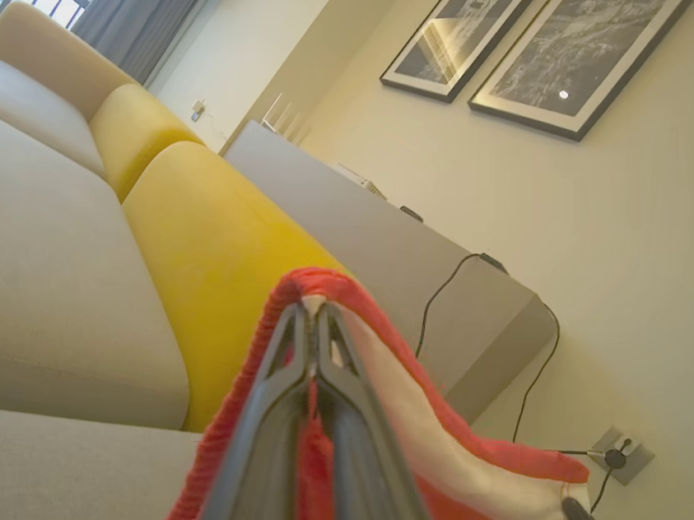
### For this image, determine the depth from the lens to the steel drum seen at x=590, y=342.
I can't spot any steel drum.

